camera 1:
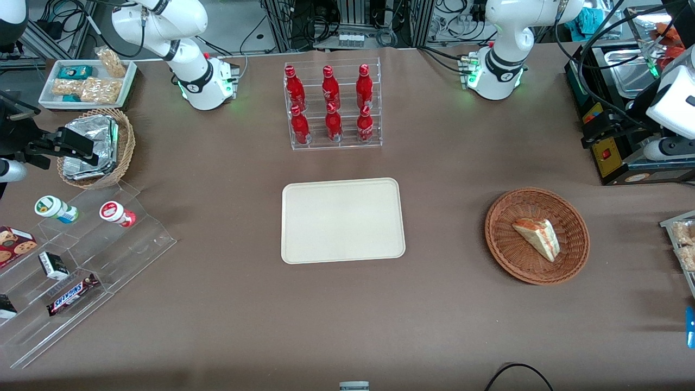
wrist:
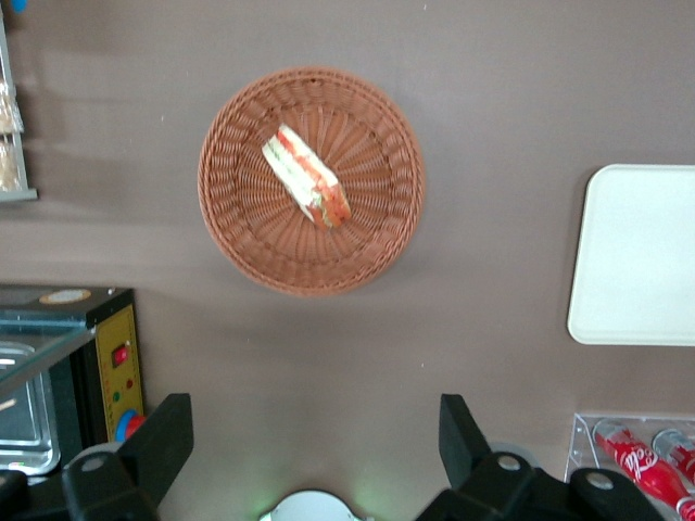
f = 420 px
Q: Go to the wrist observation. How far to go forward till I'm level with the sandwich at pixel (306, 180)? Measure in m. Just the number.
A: 0.341
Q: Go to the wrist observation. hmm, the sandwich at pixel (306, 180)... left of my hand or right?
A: left
